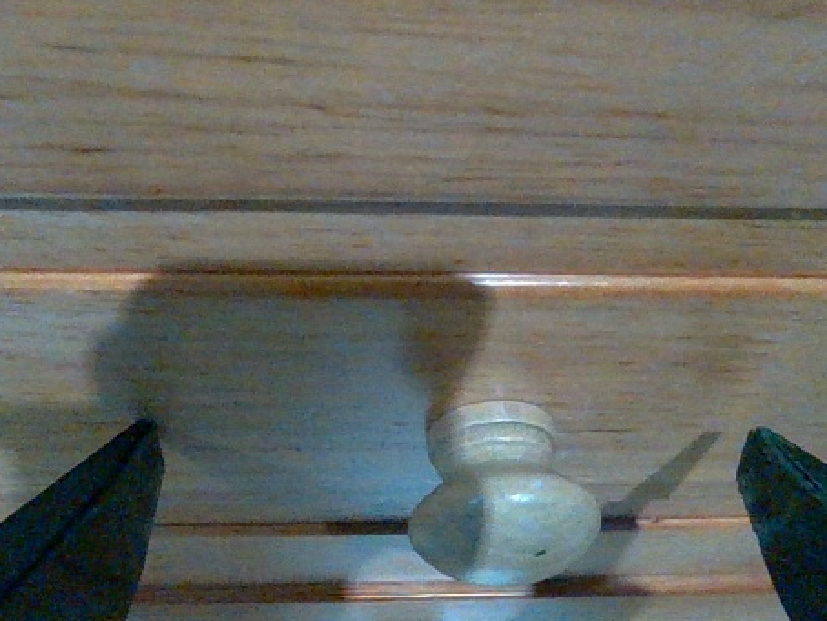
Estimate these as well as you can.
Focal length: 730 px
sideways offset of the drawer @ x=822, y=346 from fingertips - 1.9 in right
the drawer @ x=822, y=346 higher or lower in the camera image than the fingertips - higher
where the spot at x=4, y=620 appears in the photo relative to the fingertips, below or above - below
